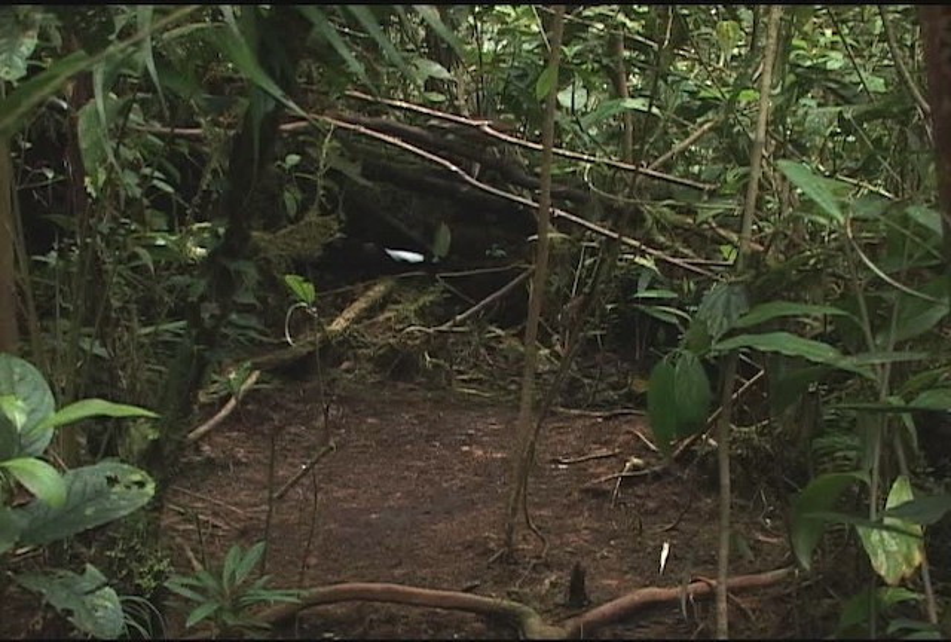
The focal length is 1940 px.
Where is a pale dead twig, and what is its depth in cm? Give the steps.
Location: (223, 410)
Edge pixels: (190, 443), (260, 372)
Apparent span = sqrt((260 - 190)**2 + (443 - 372)**2) = 100 px
Real span ~ 22.9 cm
Distance from the camera = focal length * real span / apparent span = 1940 * 22.9 / 100 = 444.3 cm
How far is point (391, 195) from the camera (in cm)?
577.3
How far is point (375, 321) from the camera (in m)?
5.49
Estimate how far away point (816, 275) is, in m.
3.28
